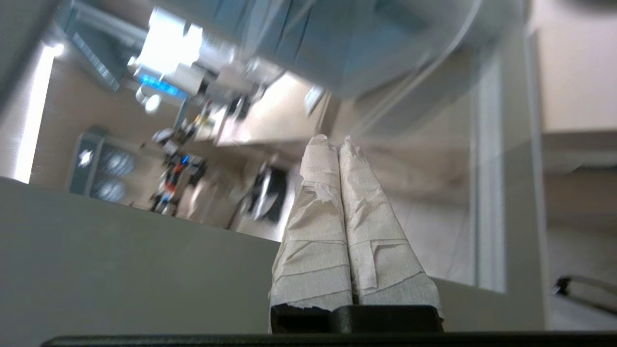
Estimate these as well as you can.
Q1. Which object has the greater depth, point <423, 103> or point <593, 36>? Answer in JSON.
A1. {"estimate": "point <423, 103>"}

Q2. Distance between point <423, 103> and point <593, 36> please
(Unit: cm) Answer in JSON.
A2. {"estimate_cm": 21.0}

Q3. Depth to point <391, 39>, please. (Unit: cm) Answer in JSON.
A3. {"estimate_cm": 54.8}

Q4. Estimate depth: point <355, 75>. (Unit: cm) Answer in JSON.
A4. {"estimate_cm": 63.3}

